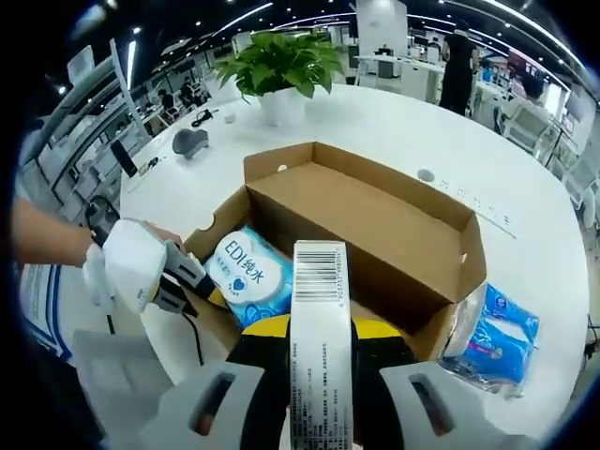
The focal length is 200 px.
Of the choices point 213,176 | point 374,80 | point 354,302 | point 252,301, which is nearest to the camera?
point 252,301

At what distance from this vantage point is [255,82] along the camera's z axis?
13.79 inches

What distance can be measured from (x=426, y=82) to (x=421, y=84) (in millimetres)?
92

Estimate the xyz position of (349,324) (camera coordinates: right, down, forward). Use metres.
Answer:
(0.015, 0.042, 0.079)

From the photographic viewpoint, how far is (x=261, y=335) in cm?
7.7

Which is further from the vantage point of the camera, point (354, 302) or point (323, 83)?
point (323, 83)

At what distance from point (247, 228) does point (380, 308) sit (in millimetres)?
208

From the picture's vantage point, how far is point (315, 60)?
38.8 cm

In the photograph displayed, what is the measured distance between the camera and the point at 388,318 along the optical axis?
216 mm

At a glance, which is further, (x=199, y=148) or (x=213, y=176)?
(x=199, y=148)

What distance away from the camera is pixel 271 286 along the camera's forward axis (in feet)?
0.654

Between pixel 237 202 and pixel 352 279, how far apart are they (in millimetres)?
182

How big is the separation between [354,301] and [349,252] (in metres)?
0.081

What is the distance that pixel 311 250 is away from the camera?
96 millimetres

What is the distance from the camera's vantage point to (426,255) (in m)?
0.183

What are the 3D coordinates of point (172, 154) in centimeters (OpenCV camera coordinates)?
(-60.5, -31.9, 63.1)

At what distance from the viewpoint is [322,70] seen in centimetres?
42.9

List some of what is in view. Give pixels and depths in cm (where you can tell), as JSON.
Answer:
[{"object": "long white carton", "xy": [317, 281], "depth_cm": 8.8}, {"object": "potted plant", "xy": [280, 60]}, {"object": "open brown cardboard shoe box", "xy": [375, 220], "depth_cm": 22.1}]
